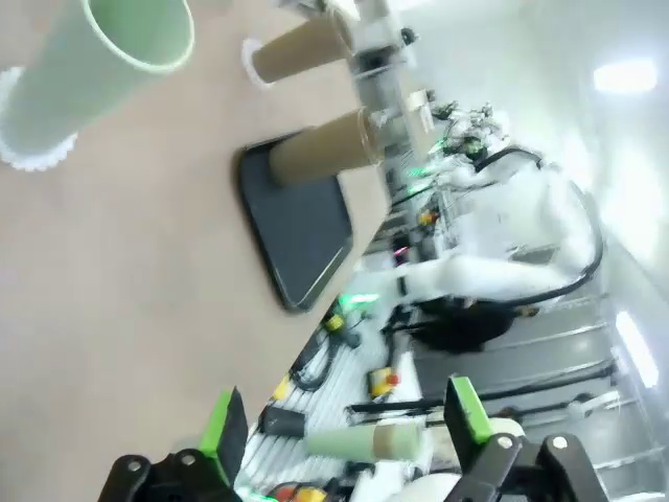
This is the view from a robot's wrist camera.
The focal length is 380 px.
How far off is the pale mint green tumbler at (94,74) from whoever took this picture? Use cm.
15.7 centimeters.
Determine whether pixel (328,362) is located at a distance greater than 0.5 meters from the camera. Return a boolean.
True
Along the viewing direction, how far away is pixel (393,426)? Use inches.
28.5 inches.
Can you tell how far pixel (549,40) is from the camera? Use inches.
134.4 inches.
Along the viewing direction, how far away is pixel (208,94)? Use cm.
45.3 centimeters.
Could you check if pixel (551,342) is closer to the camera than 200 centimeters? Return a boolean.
False
